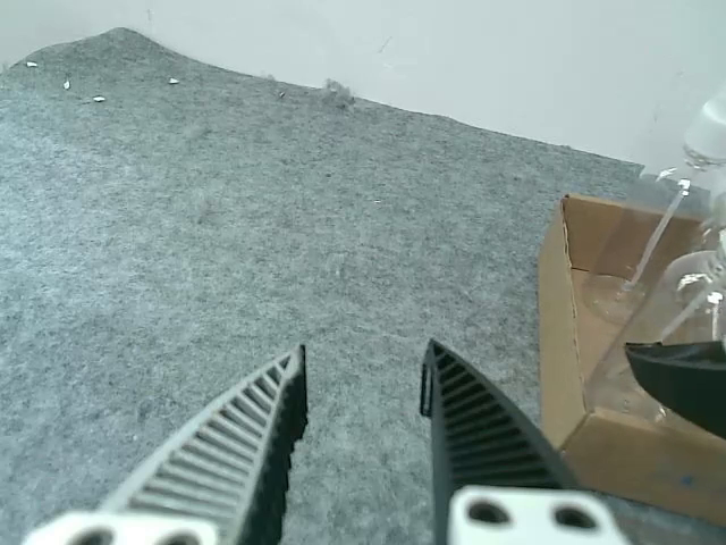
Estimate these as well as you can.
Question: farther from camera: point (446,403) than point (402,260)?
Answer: no

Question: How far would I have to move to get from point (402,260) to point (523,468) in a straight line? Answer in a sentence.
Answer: From point (402,260) to point (523,468) it is 0.273m.

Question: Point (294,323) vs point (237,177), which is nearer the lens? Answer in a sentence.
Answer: Of point (294,323) and point (237,177), the camera is closer to point (294,323).

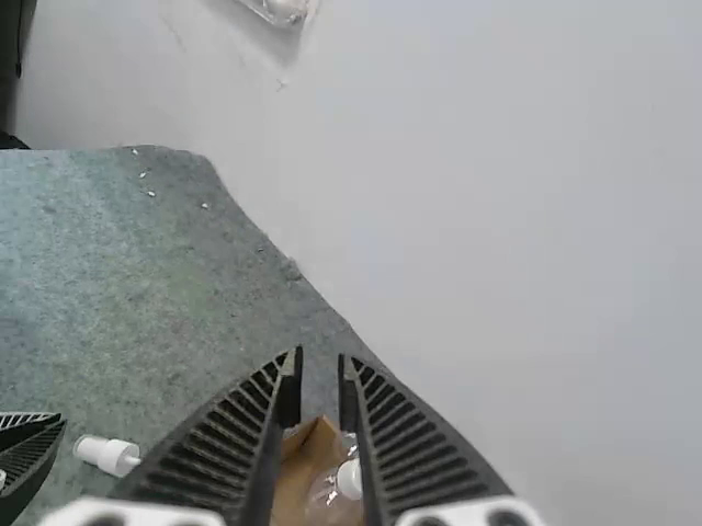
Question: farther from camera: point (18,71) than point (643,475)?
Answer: yes

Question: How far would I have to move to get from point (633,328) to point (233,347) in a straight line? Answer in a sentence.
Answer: From point (633,328) to point (233,347) it is 0.373m.

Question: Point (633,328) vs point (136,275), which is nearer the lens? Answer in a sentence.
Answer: Of point (633,328) and point (136,275), the camera is closer to point (633,328).

